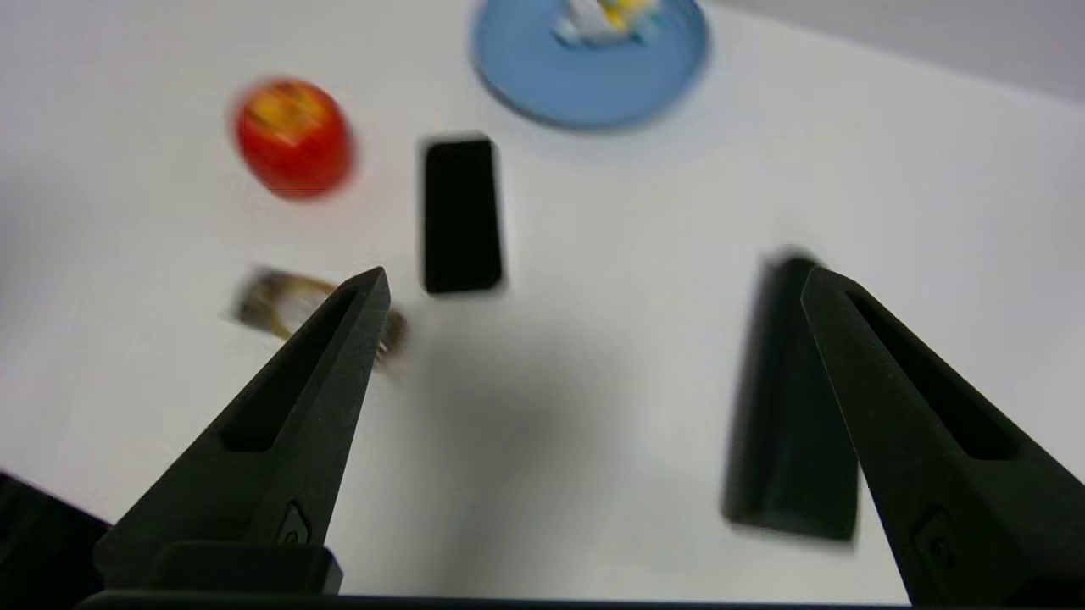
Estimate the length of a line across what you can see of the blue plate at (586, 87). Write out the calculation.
Real size: about 18.4 cm
Edges: (475, 64), (703, 64)
Apparent size = 703 - 475 = 228 px
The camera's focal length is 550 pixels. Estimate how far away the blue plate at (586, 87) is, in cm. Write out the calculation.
Distance from the camera = focal length * real size / apparent size = 550 * 18.4 / 228 = 44.4 cm
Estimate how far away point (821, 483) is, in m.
0.289
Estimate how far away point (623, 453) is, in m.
0.332
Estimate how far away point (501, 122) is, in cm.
43.8
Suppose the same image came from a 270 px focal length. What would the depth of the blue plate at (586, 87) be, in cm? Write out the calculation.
Distance from the camera = focal length * real size / apparent size = 270 * 18.4 / 228 = 21.8 cm
